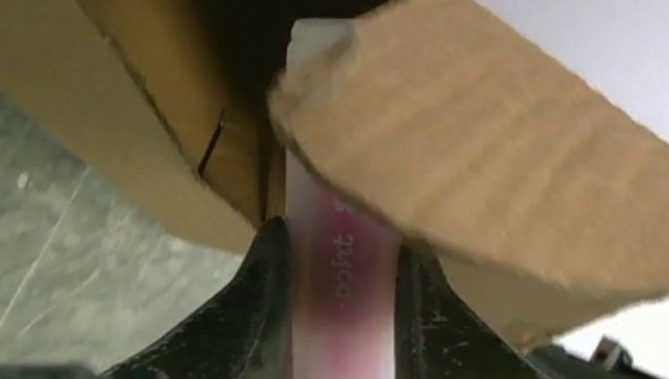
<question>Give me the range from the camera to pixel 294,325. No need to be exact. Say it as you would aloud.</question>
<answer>Four inches.</answer>
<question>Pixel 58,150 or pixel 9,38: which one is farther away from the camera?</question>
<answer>Pixel 58,150.</answer>
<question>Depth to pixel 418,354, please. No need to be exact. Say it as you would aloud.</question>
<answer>Three inches.</answer>
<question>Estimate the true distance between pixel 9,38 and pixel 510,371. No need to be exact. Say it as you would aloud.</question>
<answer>Five inches.</answer>
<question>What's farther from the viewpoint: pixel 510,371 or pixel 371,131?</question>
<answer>Pixel 371,131.</answer>
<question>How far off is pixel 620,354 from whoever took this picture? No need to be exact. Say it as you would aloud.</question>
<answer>Thirteen inches.</answer>
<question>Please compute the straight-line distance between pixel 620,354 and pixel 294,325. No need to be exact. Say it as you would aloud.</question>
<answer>Eleven inches.</answer>
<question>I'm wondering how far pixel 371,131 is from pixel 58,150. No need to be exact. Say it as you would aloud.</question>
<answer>Eight inches.</answer>
